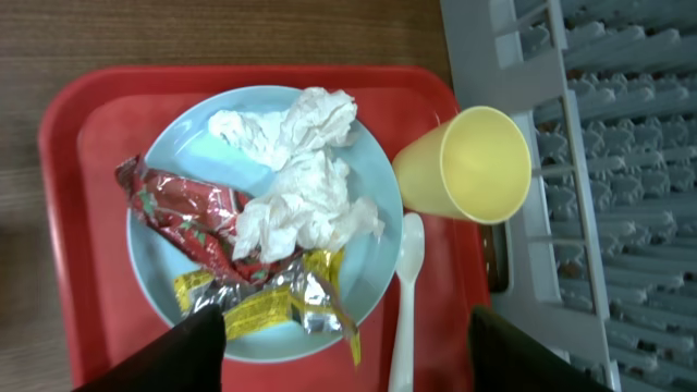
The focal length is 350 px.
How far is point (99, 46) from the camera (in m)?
0.225
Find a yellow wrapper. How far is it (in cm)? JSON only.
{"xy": [272, 304], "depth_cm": 22.6}
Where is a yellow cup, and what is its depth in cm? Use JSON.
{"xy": [468, 162], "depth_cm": 26.9}
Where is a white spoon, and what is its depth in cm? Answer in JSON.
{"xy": [407, 294], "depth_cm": 28.0}
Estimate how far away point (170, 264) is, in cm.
22.1
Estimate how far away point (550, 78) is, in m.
0.243
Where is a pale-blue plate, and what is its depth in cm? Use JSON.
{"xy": [191, 142], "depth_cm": 22.6}
